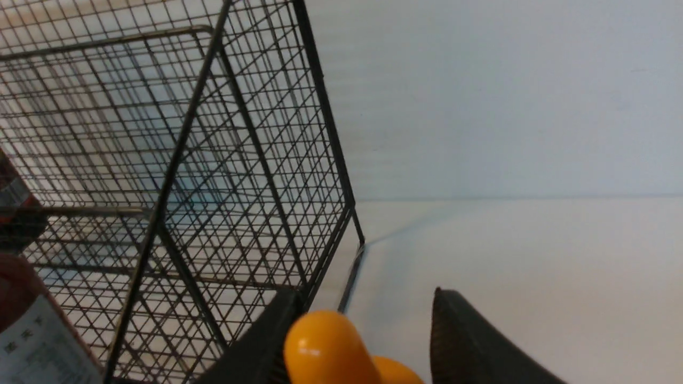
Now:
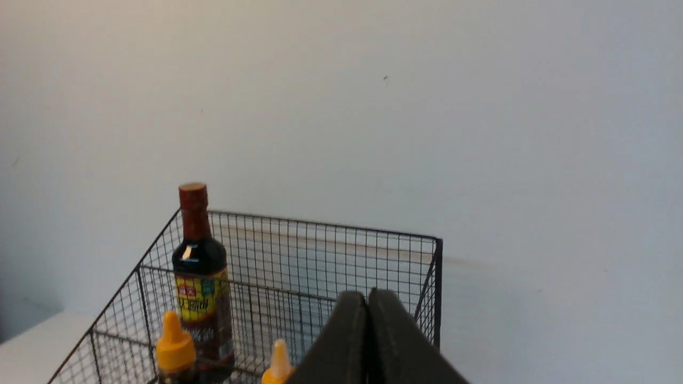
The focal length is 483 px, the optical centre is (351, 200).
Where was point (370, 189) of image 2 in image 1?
out of view
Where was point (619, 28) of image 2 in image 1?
out of view
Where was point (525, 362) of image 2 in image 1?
[485, 136]
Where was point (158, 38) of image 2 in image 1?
out of view
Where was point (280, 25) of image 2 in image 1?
out of view
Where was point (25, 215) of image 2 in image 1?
out of view
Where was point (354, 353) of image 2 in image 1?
on the gripper
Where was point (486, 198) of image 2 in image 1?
out of view
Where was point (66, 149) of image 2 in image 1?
out of view
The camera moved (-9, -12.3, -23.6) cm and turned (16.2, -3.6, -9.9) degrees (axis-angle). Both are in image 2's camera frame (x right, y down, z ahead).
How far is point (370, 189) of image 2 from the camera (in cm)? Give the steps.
In image 1: out of view, so can't triangulate
Estimated depth ~ 59.9 cm
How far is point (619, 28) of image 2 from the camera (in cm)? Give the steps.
In image 1: out of view, so can't triangulate
Estimated depth ~ 44.8 cm
